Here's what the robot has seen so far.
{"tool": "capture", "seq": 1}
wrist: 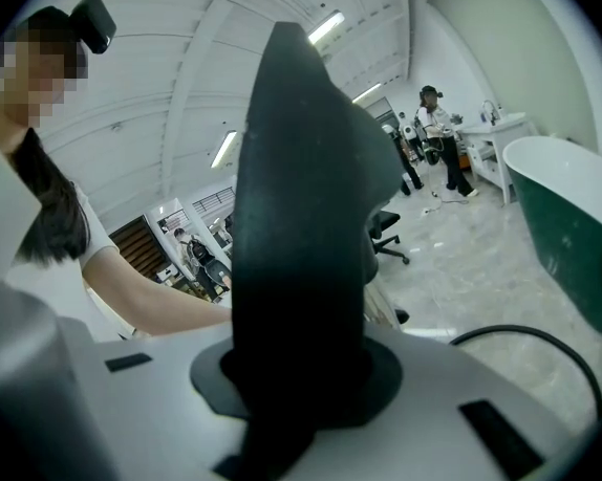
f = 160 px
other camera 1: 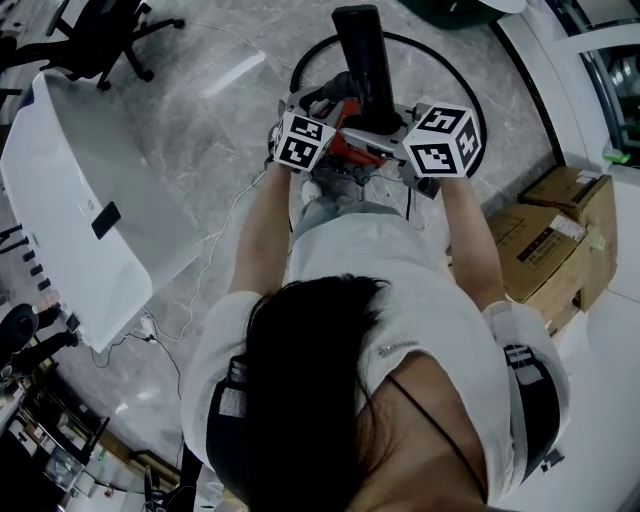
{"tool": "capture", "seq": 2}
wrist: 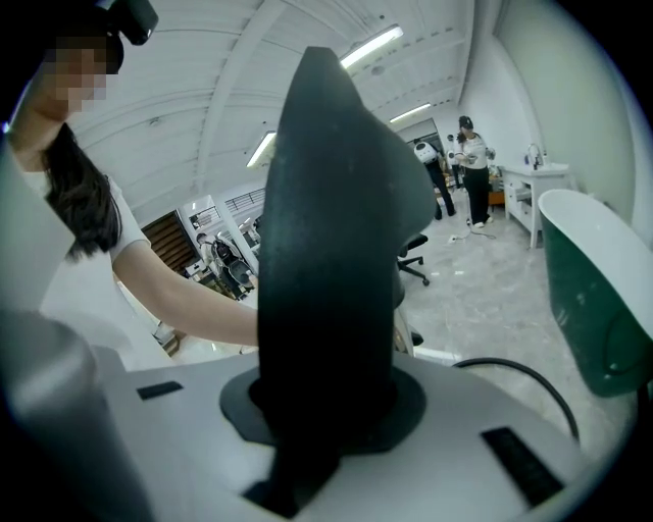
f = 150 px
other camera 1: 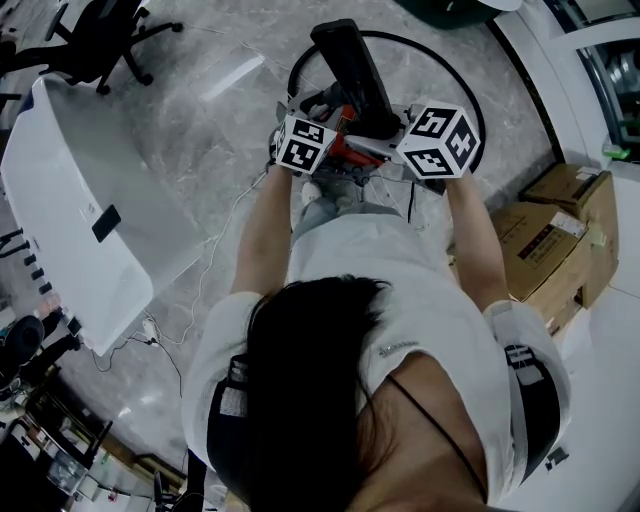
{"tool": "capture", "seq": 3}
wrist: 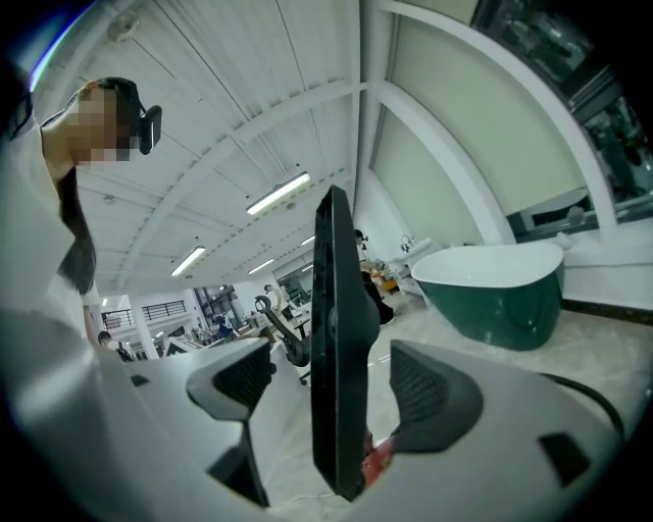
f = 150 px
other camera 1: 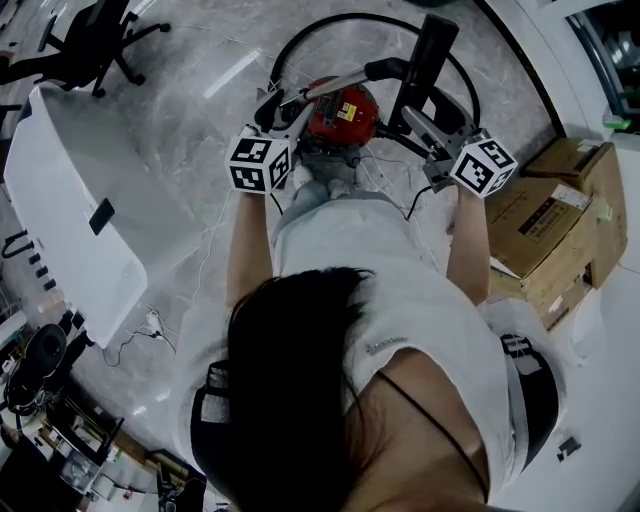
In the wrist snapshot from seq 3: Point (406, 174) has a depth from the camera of 1.86 meters.
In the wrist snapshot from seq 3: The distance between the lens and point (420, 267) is 1.41 meters.
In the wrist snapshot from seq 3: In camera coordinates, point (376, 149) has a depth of 2.19 meters.
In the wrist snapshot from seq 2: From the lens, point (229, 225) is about 3.46 meters away.
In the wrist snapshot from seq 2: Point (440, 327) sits 0.89 meters from the camera.
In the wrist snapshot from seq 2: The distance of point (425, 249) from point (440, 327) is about 1.22 meters.
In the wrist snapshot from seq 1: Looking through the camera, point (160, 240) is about 3.17 meters away.
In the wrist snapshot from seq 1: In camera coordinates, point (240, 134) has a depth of 2.97 meters.
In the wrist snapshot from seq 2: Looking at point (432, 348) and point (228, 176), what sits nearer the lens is point (432, 348).
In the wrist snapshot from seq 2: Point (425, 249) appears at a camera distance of 1.80 meters.
